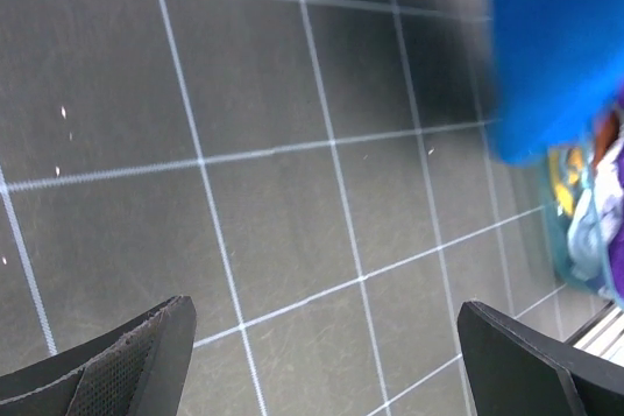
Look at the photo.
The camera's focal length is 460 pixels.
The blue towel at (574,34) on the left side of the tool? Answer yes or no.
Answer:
No.
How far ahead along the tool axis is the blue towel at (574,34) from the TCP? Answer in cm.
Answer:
21.3 centimetres.
